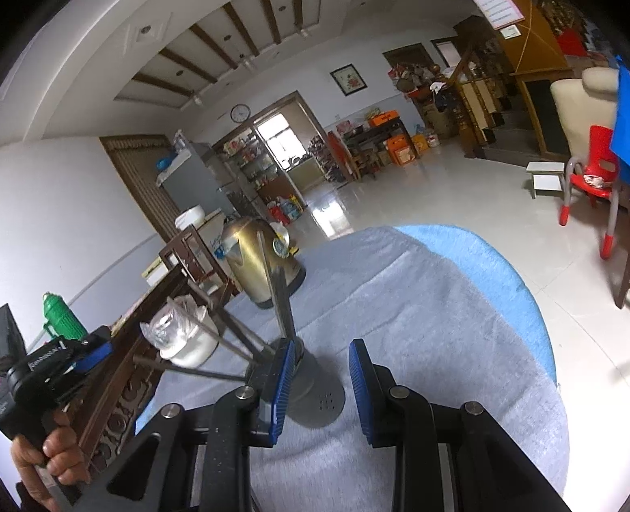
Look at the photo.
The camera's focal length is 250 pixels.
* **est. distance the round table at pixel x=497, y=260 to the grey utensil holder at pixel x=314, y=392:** 0.31 m
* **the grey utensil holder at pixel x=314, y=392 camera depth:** 0.23 m
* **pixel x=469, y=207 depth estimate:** 1.61 m
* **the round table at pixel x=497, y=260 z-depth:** 0.30 m
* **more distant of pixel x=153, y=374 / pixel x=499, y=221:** Pixel x=499, y=221
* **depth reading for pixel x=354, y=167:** 4.15 m
